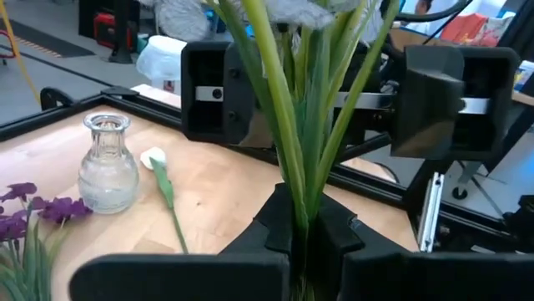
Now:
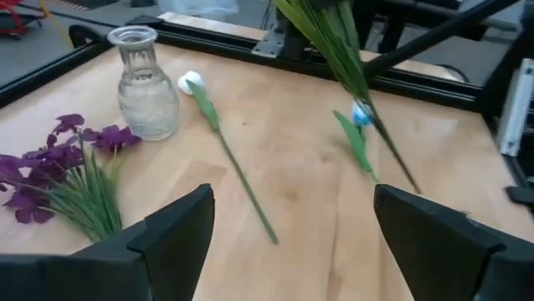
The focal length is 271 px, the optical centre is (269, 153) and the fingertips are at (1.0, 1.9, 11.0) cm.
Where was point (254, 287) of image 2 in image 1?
out of view
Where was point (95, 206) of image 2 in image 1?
[26, 287]
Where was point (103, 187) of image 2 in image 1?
[39, 265]
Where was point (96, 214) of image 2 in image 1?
[25, 296]
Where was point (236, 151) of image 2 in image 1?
[186, 232]
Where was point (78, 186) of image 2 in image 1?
[11, 262]
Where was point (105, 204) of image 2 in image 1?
[37, 285]
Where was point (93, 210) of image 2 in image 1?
[22, 291]
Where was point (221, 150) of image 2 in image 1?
[172, 230]
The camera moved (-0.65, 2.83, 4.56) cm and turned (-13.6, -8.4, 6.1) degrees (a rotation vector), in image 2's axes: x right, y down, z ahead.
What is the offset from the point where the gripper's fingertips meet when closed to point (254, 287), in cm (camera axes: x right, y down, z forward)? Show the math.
Match in image 1: out of view, so can't triangulate
Depth by eye ~ 24.4 cm
Right of the camera = (x - centre x) * depth / focal length = (254 - 269) * 24.4 / 271 = -1.4 cm
Down from the camera = (y - centre y) * depth / focal length = (287 - 153) * 24.4 / 271 = 12.1 cm
Offset = (right, down, depth) - fingertips = (-1.4, 12.1, 24.4) - (1.0, 1.9, 11.0) = (-2.4, 10.2, 13.4) cm
Would the fingertips close on that exact spot? no
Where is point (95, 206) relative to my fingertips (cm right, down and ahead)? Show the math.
Match in image 1: (26, 287)
Lens distortion: small
Without the rotation = (26, 287) rotated by (13.6, 8.4, -6.1) degrees = (115, 223)
Disparity in x = 115 - 95 = 20 px
Pixels from centre = 115 - 269 = -154 px
Depth = (focal length * move right - pixels from centre * move ahead) / disparity = (271 * (-0.65) - (-154) * 4.56) / 20 = (-176.15 - (-702.24)) / 20 = 526.09 / 20 = 26.3 cm
Right of the camera ~ -17.1 cm
Down from the camera ~ 5.3 cm
Offset = (right, down, depth) - fingertips = (-17.1, 5.3, 26.3) - (1.0, 1.9, 11.0) = (-18.1, 3.4, 15.3) cm
Would the fingertips close on that exact spot? no
